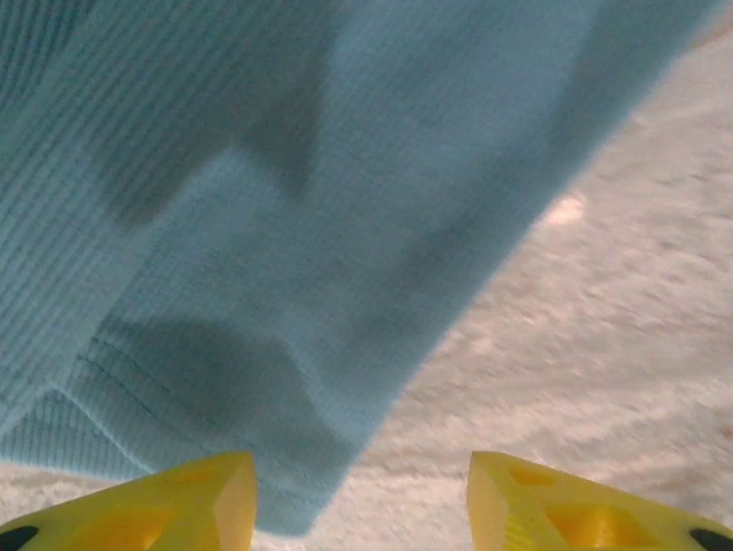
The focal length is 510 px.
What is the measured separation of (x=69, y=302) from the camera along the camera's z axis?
0.084 m

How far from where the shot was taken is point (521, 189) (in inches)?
3.94

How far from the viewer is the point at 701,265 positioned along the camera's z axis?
117 millimetres

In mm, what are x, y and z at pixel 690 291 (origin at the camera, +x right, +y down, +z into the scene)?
(76, 4, 120)

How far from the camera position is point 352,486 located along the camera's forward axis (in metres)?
0.135

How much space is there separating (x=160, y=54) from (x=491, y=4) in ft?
0.175

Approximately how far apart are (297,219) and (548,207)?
0.050 metres

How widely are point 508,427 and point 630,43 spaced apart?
3.60 inches

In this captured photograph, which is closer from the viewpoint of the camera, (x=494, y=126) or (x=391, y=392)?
(x=494, y=126)

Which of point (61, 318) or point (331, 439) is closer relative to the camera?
point (61, 318)

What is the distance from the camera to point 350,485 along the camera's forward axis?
0.134 metres

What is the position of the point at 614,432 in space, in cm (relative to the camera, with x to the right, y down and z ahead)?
(6.9, 4.3, 14.0)

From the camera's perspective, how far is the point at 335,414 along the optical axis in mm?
114

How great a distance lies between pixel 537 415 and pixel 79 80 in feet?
0.405

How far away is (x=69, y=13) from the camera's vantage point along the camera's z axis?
76mm

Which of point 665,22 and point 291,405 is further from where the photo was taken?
point 291,405

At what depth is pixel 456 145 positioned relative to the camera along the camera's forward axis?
9.5cm

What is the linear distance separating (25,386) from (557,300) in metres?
0.107

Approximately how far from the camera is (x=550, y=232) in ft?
0.351

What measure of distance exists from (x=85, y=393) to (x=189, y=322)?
0.079 feet

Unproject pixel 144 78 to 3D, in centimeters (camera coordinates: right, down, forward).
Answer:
(-3.3, -3.0, 7.6)
